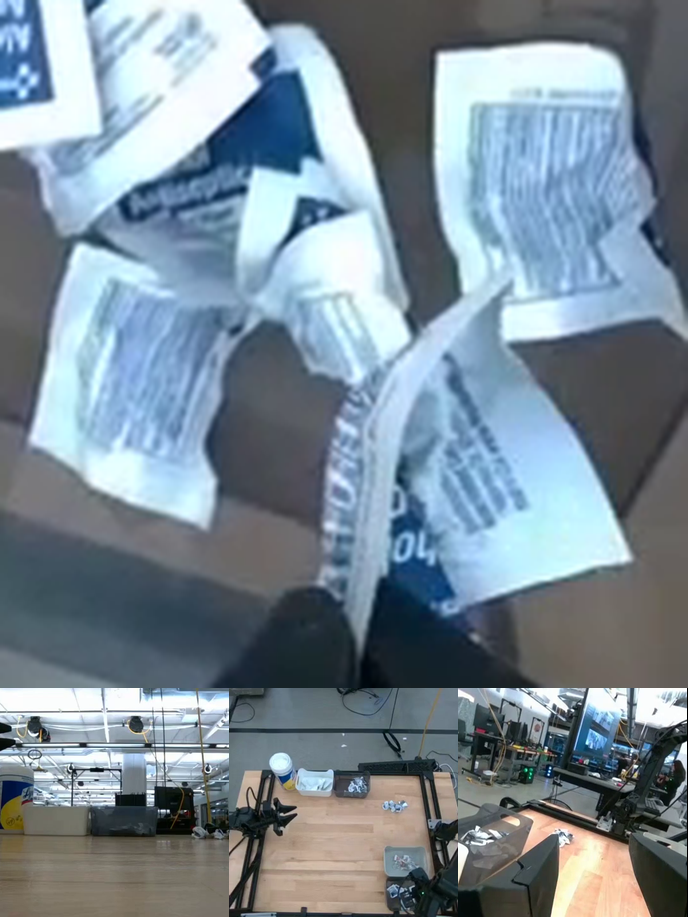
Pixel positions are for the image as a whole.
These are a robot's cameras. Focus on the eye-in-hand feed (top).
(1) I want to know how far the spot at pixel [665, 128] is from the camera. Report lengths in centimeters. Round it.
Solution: 21 cm
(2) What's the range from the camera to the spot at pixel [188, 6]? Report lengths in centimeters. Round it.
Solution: 20 cm
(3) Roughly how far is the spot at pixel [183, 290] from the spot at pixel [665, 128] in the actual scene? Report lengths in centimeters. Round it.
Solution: 8 cm
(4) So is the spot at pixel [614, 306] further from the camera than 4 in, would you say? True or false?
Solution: True
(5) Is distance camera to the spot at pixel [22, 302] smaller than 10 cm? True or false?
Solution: False
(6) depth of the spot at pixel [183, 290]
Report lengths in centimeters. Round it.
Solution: 21 cm
